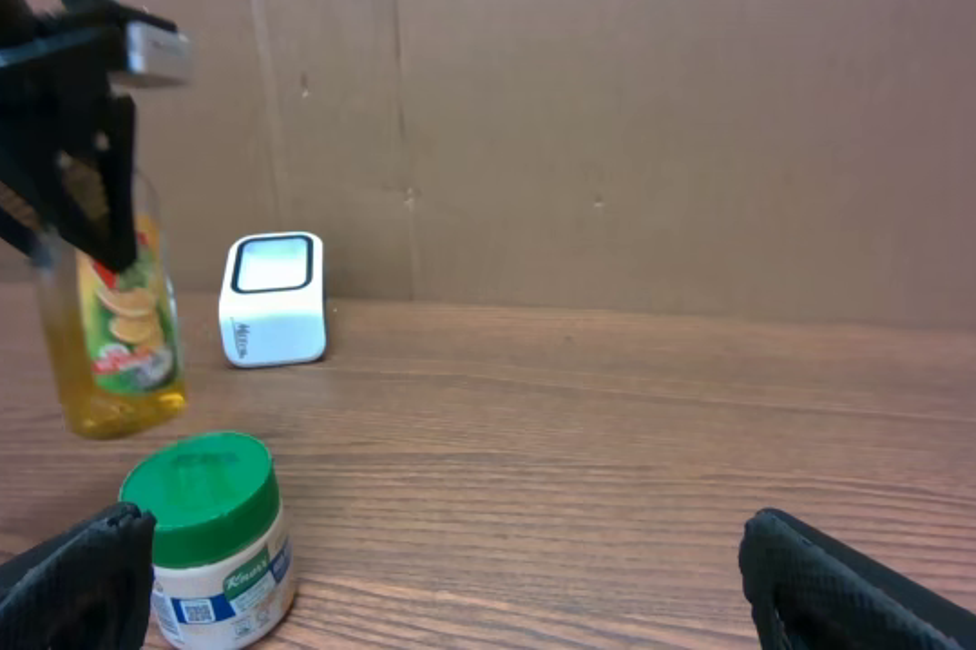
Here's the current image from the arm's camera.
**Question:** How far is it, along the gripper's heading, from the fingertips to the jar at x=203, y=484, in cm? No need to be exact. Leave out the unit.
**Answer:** 14

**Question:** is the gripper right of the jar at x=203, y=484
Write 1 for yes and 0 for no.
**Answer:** 1

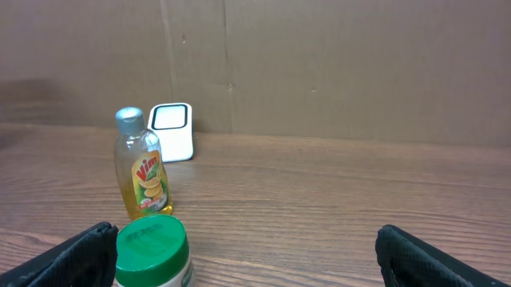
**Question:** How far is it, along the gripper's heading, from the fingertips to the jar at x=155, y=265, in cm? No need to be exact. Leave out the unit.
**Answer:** 8

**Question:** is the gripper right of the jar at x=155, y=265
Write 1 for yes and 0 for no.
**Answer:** 1

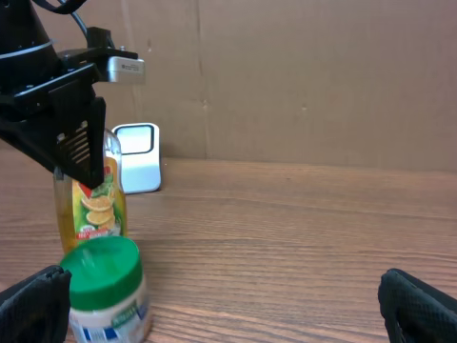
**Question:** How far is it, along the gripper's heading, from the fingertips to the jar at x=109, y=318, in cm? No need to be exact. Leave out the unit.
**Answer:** 10

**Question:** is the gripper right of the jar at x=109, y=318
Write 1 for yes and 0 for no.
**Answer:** 1

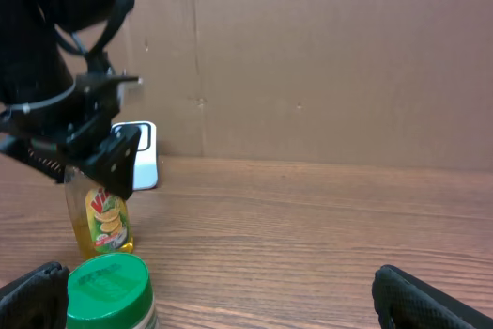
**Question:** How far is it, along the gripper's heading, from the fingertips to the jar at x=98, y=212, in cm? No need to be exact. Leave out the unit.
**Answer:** 21

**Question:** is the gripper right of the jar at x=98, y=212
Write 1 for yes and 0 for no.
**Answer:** 1

